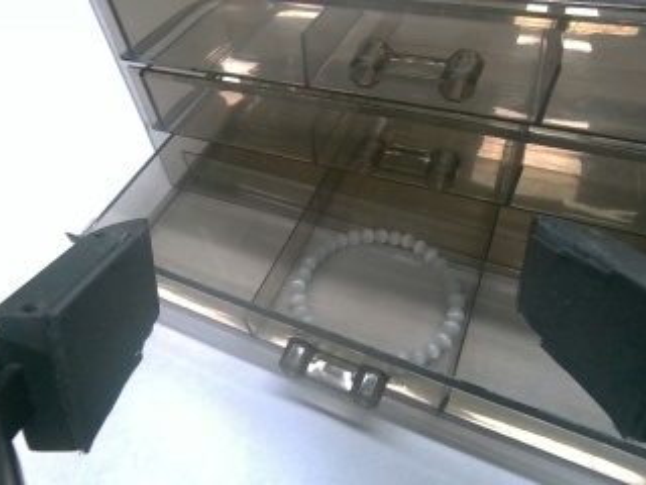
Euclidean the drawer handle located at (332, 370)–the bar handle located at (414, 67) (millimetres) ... 97
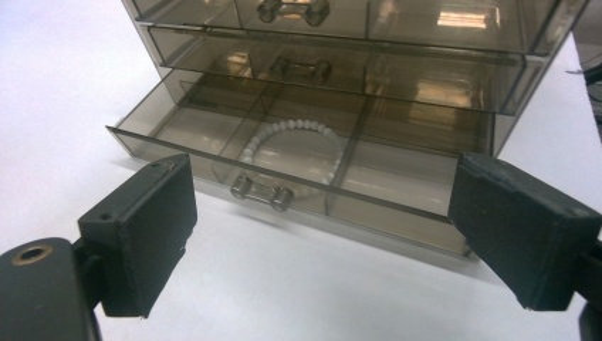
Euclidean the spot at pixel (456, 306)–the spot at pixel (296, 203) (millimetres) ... 92
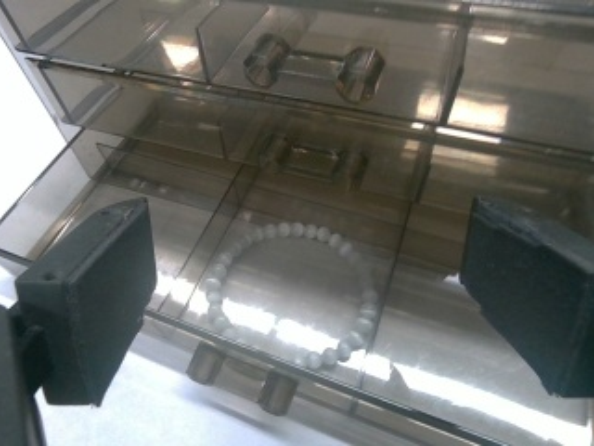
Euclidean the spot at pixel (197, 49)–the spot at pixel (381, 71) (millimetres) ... 54
